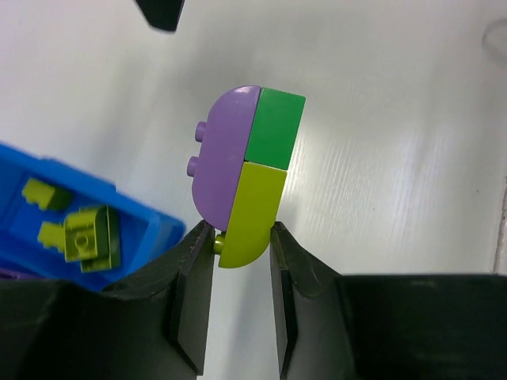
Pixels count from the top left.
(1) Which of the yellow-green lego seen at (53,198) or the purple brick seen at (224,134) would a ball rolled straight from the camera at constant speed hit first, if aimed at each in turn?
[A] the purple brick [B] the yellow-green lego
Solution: [A]
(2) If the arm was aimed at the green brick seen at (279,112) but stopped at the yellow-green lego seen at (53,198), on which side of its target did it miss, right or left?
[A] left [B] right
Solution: [A]
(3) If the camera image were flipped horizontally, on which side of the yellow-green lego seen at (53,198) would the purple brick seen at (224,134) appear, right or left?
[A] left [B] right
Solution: [A]
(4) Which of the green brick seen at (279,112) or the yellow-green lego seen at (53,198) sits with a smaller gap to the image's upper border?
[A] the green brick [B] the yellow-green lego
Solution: [A]
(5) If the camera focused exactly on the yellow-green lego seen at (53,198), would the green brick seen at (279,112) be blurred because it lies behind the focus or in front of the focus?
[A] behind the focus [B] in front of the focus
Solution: [B]
